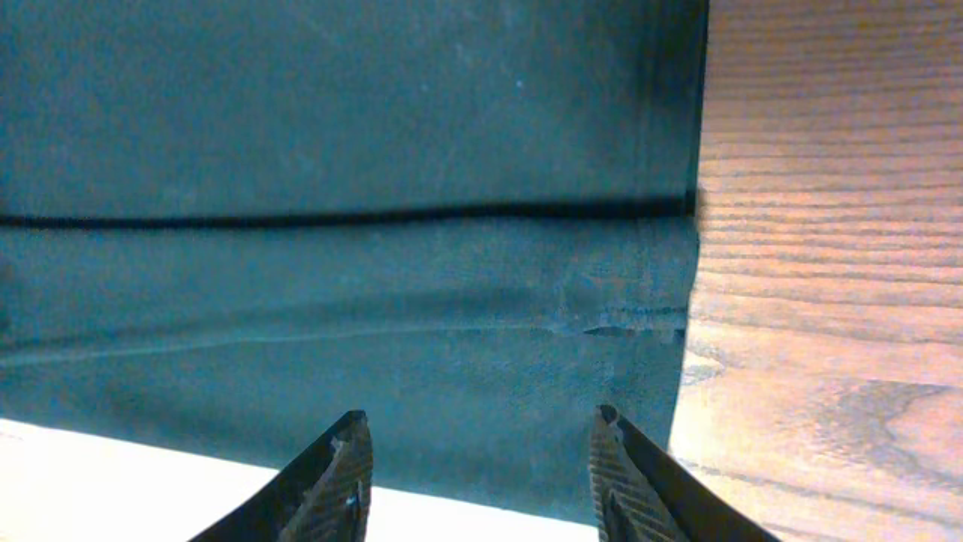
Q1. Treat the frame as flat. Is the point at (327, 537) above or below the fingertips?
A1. below

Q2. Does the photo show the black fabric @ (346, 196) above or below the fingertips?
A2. above

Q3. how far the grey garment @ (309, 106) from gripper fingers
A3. 6.7 in

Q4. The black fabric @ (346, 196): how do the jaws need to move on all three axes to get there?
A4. 2.3 in left, 0.4 in up, 5.3 in forward

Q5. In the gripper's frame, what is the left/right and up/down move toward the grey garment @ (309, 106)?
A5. 2.9 in left, 1.9 in up

